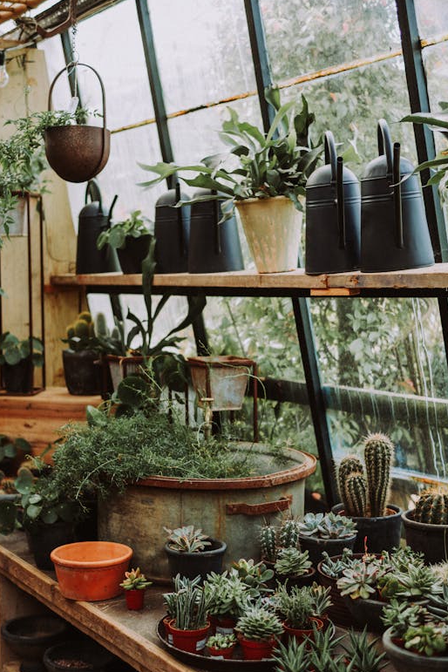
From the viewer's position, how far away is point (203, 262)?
11.3 ft

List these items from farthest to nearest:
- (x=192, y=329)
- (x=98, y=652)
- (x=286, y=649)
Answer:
1. (x=192, y=329)
2. (x=98, y=652)
3. (x=286, y=649)

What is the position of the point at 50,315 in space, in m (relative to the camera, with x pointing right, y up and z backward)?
(-0.93, 0.11, -4.89)

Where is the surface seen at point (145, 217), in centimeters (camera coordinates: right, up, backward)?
(-39, 59, -451)

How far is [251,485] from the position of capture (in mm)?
2936

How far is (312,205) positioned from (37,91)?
254 centimetres

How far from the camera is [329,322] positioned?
3527 millimetres

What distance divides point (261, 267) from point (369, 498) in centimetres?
87

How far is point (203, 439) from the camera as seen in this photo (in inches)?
131

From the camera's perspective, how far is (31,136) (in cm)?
413

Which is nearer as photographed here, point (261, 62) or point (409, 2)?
point (409, 2)

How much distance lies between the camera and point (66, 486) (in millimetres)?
3258

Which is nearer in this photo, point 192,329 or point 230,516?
point 230,516

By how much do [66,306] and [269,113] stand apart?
1.88 meters

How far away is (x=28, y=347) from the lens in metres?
4.53

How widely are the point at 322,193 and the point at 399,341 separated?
71cm

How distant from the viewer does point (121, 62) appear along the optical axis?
447 centimetres

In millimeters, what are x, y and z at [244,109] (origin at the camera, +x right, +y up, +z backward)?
(84, 933, -3734)

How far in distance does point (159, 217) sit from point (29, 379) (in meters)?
1.24

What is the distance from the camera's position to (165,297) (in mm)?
3869

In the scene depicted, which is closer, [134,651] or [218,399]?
[134,651]

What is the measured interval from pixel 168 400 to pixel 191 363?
0.17 metres

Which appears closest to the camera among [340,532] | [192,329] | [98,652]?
[340,532]
